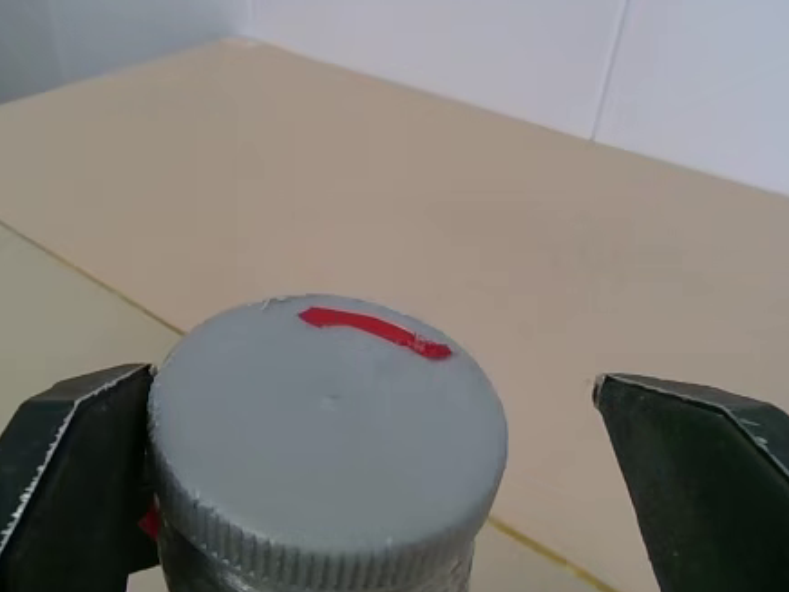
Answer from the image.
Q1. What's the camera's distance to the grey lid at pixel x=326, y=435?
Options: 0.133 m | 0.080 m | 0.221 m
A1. 0.080 m

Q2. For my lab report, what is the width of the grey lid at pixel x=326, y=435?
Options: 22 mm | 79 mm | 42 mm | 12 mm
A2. 42 mm

